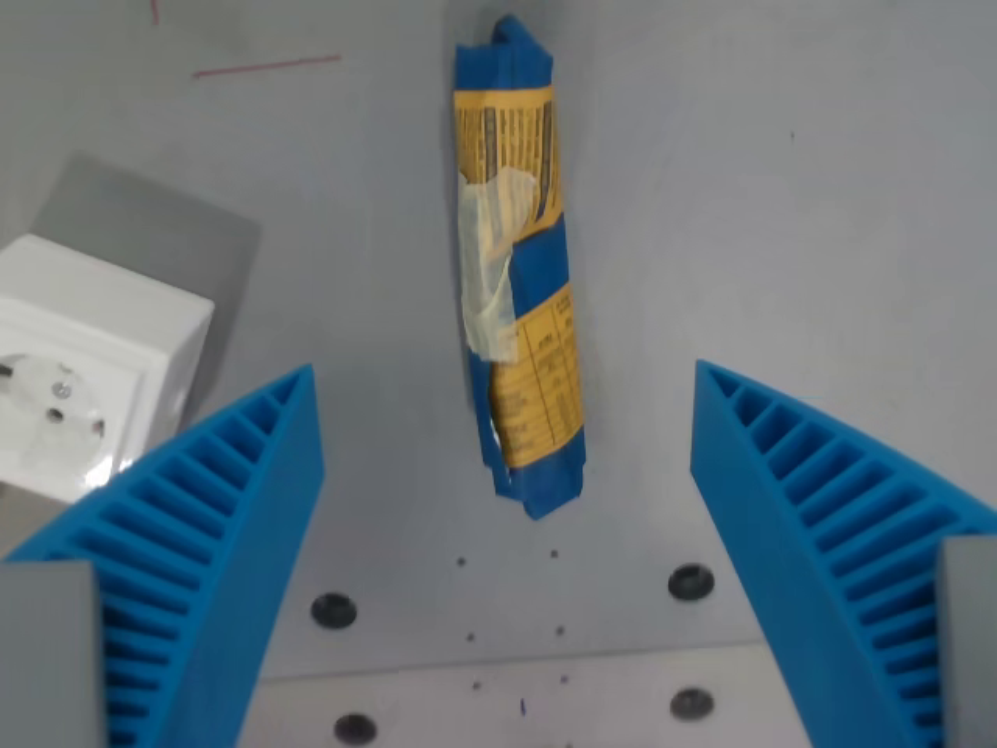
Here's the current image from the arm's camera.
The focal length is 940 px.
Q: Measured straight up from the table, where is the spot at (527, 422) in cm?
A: 3.4 cm
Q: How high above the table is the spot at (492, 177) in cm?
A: 3.4 cm
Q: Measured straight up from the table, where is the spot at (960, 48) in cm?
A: 0.0 cm
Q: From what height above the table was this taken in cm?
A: 30.5 cm
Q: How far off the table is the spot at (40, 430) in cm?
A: 3.6 cm
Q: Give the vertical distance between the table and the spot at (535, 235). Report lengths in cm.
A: 2.0 cm
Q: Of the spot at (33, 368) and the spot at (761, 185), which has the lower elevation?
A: the spot at (761, 185)
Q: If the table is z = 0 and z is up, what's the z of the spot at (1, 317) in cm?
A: 4.8 cm
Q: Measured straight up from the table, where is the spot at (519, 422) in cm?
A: 3.5 cm
